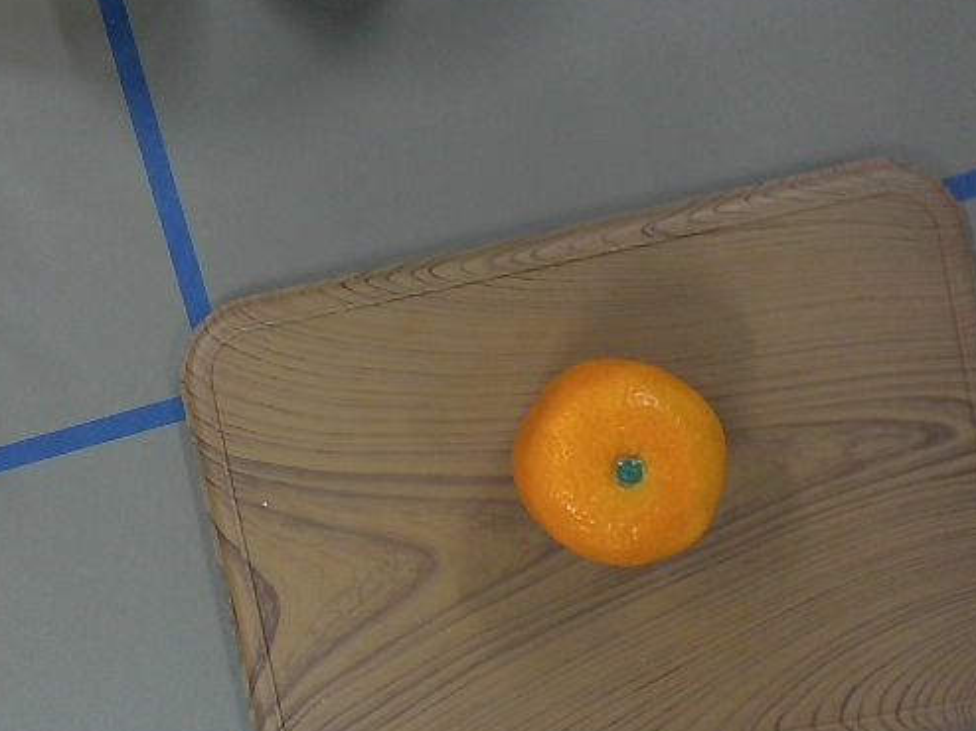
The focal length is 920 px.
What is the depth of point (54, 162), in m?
0.38
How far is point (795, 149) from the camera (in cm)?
35.1
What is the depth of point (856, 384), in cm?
34.5
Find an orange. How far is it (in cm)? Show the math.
Pixel: (621, 449)
Edges: (519, 427), (720, 494)
Size in the image = sqrt((720 - 519)^2 + (494 - 427)^2) = 212 px
Physical size ≈ 6.9 cm
Distance from the camera = focal length * physical size / size in the image = 920 * 6.9 / 212 = 29.9 cm
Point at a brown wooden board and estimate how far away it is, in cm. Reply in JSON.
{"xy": [445, 664], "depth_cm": 36.1}
